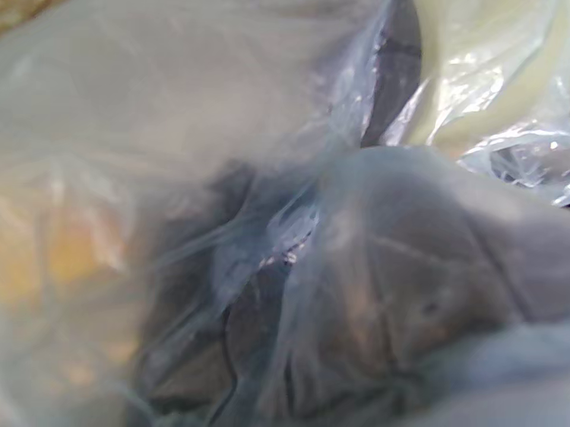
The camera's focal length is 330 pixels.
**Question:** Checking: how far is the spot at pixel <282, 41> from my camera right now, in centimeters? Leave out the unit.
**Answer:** 8.6

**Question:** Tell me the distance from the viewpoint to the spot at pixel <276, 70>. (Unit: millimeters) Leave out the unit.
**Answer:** 87

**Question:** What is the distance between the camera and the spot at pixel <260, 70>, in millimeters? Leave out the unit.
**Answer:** 87

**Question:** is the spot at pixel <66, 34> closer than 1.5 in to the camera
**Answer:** no

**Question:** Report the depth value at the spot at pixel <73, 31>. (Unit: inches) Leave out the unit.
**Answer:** 3.3

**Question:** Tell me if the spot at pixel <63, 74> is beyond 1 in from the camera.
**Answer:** yes

